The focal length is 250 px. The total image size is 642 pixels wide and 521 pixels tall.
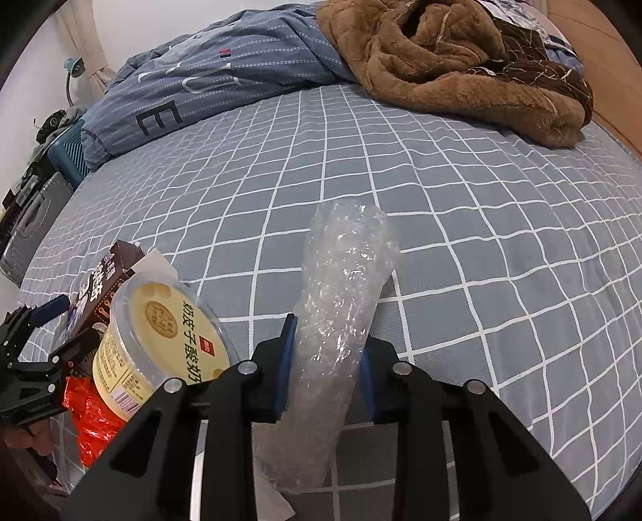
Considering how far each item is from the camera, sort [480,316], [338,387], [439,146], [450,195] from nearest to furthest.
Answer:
[338,387] < [480,316] < [450,195] < [439,146]

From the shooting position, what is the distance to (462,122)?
1.060ft

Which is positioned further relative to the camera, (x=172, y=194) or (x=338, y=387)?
(x=172, y=194)

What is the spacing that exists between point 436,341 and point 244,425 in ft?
0.399

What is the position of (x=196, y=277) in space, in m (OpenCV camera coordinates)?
(-0.112, 0.014, 0.192)

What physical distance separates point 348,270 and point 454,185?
0.181 metres

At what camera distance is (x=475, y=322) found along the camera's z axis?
137 millimetres

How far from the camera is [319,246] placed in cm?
11.3

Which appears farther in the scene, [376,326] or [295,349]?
[376,326]

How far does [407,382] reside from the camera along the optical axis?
0.223 ft

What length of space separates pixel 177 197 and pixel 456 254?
1.113 ft

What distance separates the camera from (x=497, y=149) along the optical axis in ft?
0.855

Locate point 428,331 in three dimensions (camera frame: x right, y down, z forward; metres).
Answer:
(0.063, 0.043, 0.140)

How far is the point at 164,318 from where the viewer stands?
0.353ft

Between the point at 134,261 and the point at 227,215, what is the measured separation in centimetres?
10.7

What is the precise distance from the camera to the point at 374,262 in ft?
0.383

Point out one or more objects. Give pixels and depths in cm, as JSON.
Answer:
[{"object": "grey checked bed sheet", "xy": [482, 225], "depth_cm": 18.3}]

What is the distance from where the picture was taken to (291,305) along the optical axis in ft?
0.539
